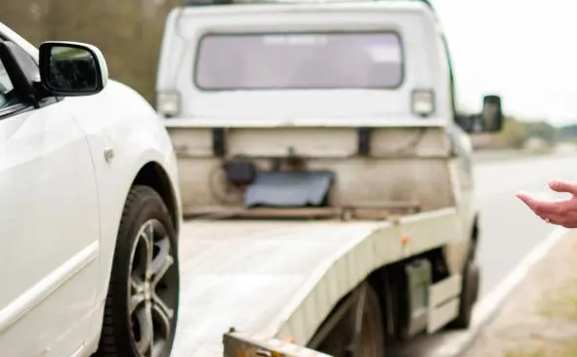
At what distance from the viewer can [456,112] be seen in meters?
8.62

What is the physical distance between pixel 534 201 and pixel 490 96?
6.25 m

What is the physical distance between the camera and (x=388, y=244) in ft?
20.8

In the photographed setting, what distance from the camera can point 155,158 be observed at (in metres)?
4.29

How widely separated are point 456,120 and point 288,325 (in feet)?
14.4

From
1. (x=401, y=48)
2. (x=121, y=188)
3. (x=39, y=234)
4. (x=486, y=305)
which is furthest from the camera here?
(x=486, y=305)

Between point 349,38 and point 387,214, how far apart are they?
1464 mm

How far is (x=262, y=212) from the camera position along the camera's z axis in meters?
7.68

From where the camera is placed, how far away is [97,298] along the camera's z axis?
3.64 meters

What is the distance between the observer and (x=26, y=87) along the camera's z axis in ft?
11.4

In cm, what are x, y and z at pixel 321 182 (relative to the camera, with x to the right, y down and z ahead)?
(25, 3, 796)

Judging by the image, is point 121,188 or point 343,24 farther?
point 343,24

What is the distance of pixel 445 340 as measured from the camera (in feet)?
28.0

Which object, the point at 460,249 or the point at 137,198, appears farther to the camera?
the point at 460,249

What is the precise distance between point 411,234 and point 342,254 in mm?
1364

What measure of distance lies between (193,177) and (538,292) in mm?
4566

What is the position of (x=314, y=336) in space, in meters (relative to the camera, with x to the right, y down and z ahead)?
(0.13, 0.79, 5.44)

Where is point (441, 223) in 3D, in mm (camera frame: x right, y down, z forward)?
(1072, 318, 7489)

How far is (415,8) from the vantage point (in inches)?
319

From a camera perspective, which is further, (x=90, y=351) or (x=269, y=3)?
(x=269, y=3)

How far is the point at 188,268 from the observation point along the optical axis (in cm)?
561

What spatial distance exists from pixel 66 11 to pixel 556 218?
93.5 feet

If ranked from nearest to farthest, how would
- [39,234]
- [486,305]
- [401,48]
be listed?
[39,234] → [401,48] → [486,305]
